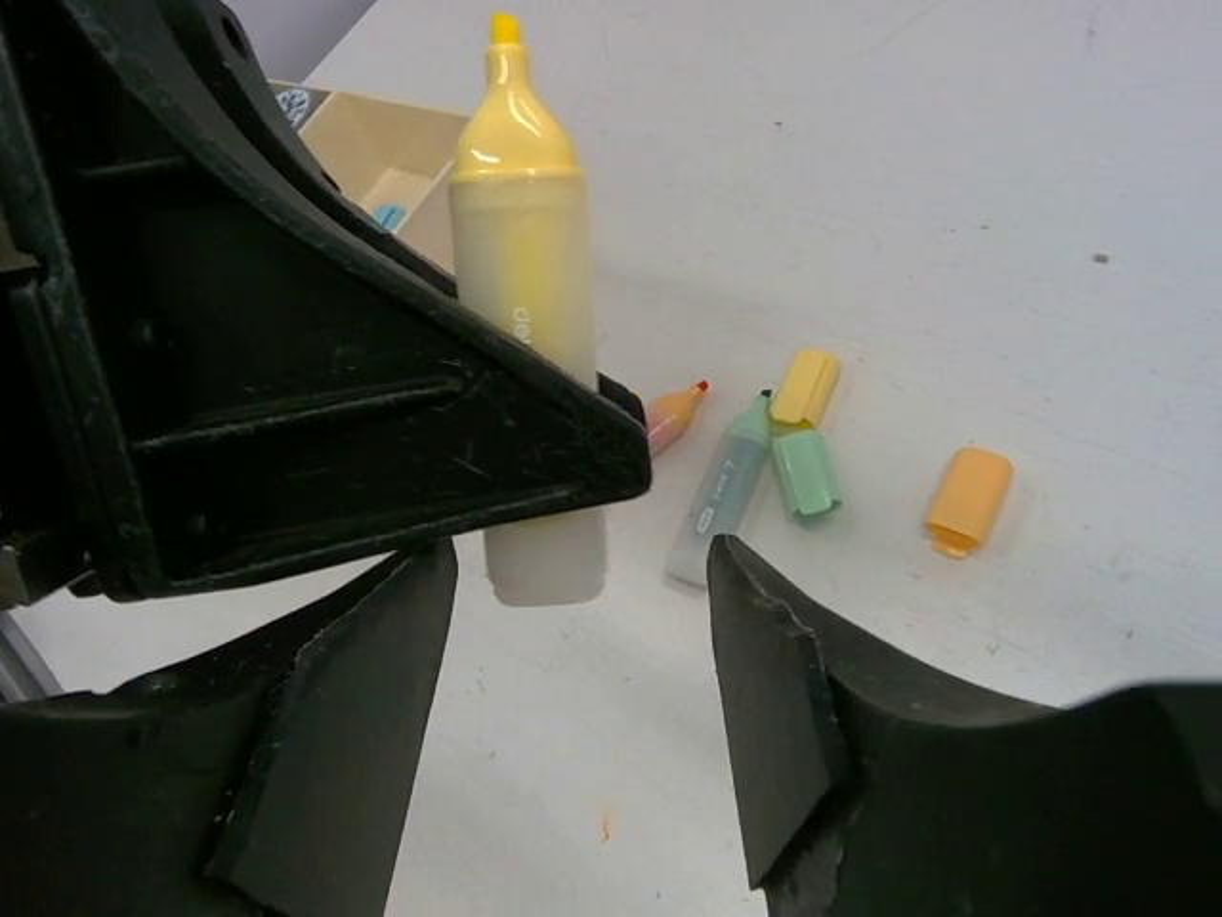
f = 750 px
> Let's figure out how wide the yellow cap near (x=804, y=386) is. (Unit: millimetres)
Approx. 25 millimetres.
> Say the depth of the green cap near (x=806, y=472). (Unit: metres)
Approx. 0.335 metres.
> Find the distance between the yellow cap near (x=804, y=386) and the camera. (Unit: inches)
Approx. 14.0 inches.
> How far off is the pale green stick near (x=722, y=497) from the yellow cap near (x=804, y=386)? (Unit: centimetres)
Approx. 6.6 centimetres.
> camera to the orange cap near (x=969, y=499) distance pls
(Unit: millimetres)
Approx. 303 millimetres.
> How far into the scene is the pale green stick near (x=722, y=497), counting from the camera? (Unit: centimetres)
Approx. 34.6 centimetres.
